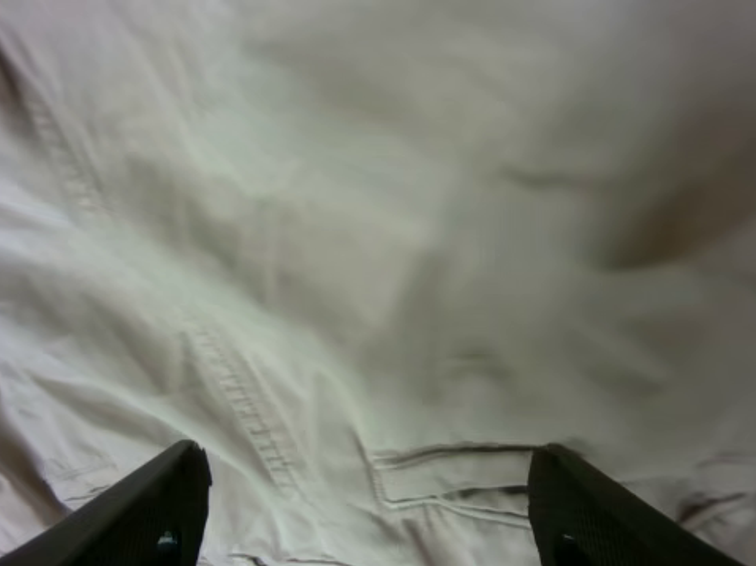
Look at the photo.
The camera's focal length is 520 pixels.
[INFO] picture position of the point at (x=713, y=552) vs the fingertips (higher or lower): lower
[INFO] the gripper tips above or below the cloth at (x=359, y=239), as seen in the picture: below
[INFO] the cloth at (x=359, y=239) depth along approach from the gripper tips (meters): 0.105
